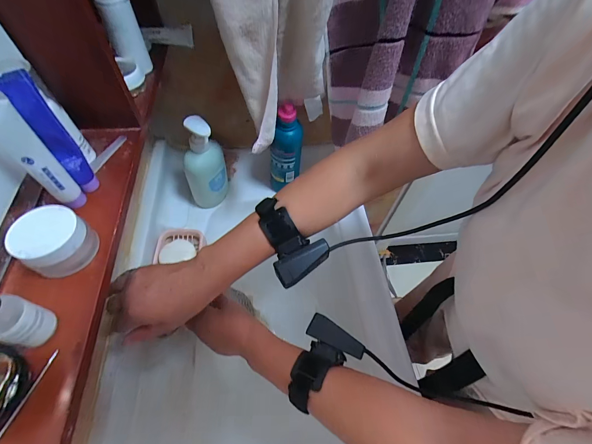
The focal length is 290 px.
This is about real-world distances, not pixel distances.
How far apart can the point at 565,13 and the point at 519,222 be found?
142mm

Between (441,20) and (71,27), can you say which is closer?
(71,27)

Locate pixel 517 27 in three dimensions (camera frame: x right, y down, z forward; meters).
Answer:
(0.168, -0.148, 0.219)

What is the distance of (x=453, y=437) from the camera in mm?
232

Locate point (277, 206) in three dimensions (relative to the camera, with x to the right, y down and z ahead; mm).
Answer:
(-22, -18, 337)

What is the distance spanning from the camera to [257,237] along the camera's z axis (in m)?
0.339

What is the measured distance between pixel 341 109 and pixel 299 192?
0.825 feet

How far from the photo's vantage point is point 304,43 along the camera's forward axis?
414mm

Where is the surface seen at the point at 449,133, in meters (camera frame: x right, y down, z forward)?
(0.138, -0.080, 0.260)

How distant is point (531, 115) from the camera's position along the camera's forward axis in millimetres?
211

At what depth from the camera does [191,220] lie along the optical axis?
2.045ft

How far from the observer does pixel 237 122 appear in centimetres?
67.9

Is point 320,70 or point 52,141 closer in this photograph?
point 52,141

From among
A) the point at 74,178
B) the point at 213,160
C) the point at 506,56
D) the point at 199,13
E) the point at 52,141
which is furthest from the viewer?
the point at 213,160

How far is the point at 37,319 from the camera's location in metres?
0.215

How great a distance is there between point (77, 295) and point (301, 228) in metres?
0.235

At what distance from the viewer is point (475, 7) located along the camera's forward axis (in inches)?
13.82

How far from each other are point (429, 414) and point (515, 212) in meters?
0.189

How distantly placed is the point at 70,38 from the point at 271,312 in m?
0.509

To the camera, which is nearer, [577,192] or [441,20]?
[577,192]

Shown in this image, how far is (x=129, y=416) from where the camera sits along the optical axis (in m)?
0.432

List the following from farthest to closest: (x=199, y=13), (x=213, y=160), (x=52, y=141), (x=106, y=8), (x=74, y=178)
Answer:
(x=213, y=160)
(x=199, y=13)
(x=106, y=8)
(x=74, y=178)
(x=52, y=141)

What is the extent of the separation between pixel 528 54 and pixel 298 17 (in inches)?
10.74
